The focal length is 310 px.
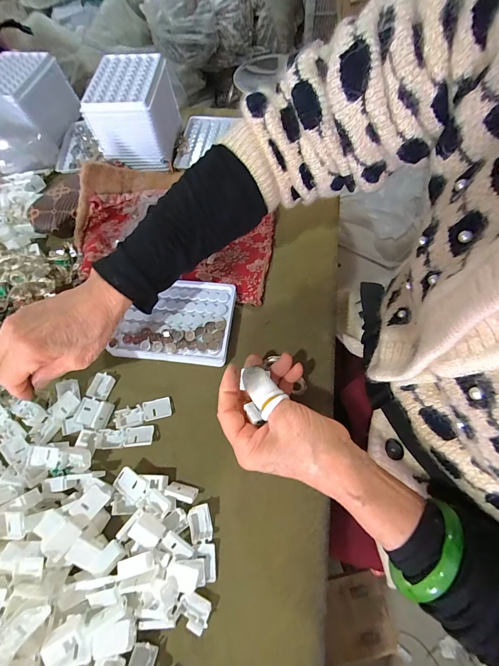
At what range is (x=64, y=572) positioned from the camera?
249 millimetres

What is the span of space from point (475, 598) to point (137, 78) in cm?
64.7

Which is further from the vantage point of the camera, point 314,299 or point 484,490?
point 314,299

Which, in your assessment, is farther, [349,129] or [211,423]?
[211,423]

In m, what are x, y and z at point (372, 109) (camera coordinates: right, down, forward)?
(0.085, -0.154, 0.214)

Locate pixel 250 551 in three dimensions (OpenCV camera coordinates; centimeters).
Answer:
(0.1, 18.7, 26.6)

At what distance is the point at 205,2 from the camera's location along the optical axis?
1.197m

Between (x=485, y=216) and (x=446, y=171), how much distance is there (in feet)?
0.201

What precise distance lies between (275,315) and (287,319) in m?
0.016

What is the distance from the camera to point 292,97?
244 mm

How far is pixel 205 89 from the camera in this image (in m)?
1.435

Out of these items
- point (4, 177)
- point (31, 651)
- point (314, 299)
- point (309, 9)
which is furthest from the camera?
point (309, 9)

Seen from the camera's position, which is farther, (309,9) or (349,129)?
(309,9)

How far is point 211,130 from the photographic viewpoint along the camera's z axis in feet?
1.714

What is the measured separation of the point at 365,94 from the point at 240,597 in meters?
0.391

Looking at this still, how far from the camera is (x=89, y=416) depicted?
1.051 feet

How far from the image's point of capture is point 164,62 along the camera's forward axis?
0.450m

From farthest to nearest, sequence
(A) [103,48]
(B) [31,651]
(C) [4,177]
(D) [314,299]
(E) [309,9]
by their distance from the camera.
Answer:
(E) [309,9] → (A) [103,48] → (C) [4,177] → (D) [314,299] → (B) [31,651]

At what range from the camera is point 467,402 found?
202mm

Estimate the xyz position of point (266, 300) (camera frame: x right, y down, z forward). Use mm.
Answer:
(20, -39, 377)

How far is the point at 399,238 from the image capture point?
1271 millimetres

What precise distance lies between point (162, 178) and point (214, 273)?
200 millimetres

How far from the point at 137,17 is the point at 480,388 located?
176.7 centimetres
